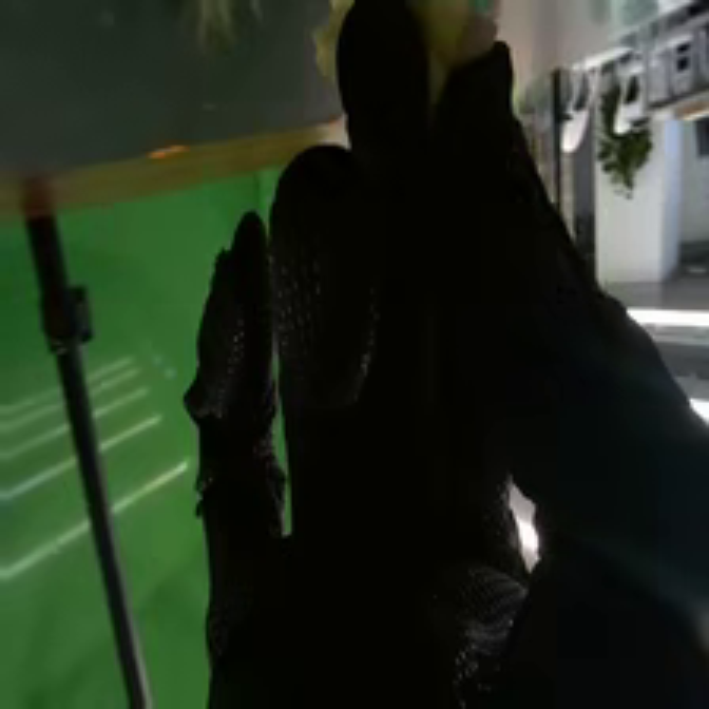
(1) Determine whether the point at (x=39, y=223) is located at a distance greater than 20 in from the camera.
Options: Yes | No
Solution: No
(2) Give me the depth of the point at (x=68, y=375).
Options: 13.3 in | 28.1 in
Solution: 13.3 in
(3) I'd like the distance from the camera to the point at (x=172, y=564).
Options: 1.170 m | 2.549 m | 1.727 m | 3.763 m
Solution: 1.170 m
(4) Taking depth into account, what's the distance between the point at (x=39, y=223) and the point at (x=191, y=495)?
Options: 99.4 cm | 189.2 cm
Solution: 99.4 cm
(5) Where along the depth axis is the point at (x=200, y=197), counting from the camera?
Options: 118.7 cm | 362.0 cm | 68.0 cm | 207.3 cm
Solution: 118.7 cm
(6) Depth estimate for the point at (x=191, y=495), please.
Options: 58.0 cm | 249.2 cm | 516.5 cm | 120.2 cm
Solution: 120.2 cm
